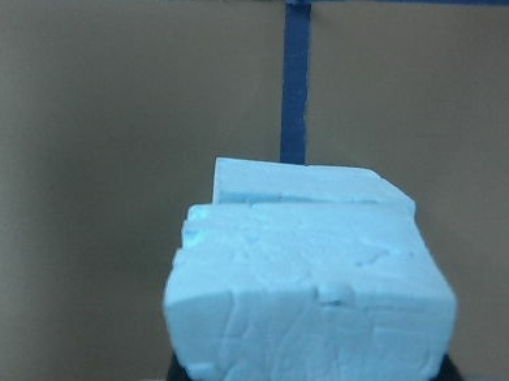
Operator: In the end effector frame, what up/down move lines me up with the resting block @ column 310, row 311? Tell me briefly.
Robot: About 2 cm up.
